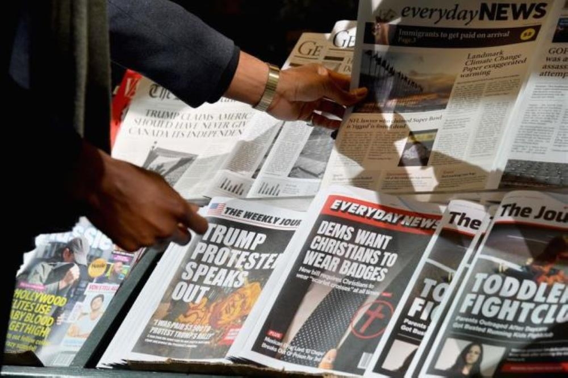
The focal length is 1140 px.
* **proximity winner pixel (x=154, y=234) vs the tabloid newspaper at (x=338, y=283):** Pixel (x=154, y=234)
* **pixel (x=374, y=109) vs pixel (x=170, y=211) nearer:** Pixel (x=170, y=211)
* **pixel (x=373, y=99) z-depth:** 203 centimetres
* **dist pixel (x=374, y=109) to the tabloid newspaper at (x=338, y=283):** 40 centimetres
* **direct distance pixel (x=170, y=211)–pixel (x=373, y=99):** 68 centimetres
